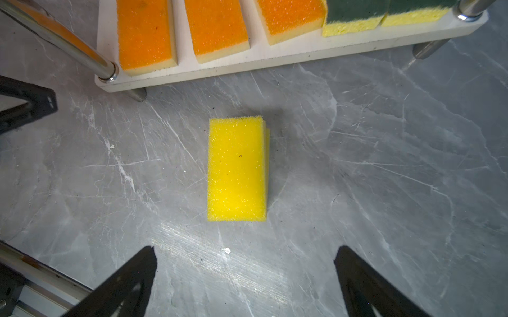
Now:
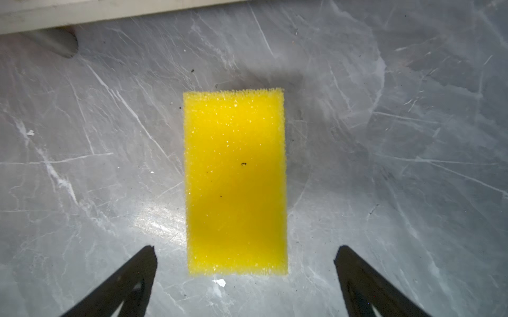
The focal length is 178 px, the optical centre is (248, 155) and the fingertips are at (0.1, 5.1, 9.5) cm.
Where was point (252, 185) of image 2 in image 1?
[245, 168]
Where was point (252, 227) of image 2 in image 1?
[245, 192]
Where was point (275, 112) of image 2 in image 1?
[258, 128]
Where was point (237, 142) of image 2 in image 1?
[237, 144]
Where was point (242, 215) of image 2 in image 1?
[239, 185]
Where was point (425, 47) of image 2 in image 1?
[362, 90]
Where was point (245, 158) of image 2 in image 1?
[242, 153]
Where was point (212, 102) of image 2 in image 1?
[224, 123]
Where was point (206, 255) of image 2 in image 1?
[217, 209]
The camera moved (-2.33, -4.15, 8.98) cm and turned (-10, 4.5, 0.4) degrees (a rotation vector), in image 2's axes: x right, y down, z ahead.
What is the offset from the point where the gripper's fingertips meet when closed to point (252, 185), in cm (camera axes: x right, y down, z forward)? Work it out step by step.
In image 1: (245, 168)
Lens distortion: small
With the camera's turn undone = (245, 168) rotated by (10, -4.5, -0.4) degrees = (231, 137)
Disparity in y = 137 - 185 = -48 px
Pixels from centre = 137 - 155 = -18 px
Depth = (focal length * move down - pixels from centre * move ahead) / disparity = (178 * (-4.15) - (-18) * 8.98) / (-48) = (-738.7 - (-161.64)) / (-48) = -577.06 / (-48) = 12.0 cm
Right of the camera = (x - centre x) * depth / focal length = (252 - 248) * 12.0 / 178 = 0.3 cm
Down from the camera = (y - centre y) * depth / focal length = (185 - 155) * 12.0 / 178 = 2.0 cm
From the fingertips = (right, down, depth) - fingertips = (0.3, 2.0, 12.0) - (0.1, 5.1, 9.5) = (0.2, -3.1, 2.5) cm
Would closing now pinch that exact spot? no
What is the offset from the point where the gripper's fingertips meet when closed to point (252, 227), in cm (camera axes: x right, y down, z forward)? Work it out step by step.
In image 1: (245, 192)
Lens distortion: small
With the camera's turn undone = (245, 192) rotated by (10, -4.5, -0.4) degrees = (231, 161)
Disparity in y = 161 - 227 = -66 px
Pixels from centre = 161 - 155 = 6 px
Depth = (focal length * move down - pixels from centre * move ahead) / disparity = (178 * (-4.15) - 6 * 8.98) / (-66) = (-738.7 - 53.88) / (-66) = -792.58 / (-66) = 12.0 cm
Right of the camera ~ 0.3 cm
Down from the camera ~ 4.5 cm
From the fingertips = (right, down, depth) - fingertips = (0.3, 4.5, 12.0) - (0.1, 5.1, 9.5) = (0.2, -0.6, 2.5) cm
Would closing now pinch that exact spot? no
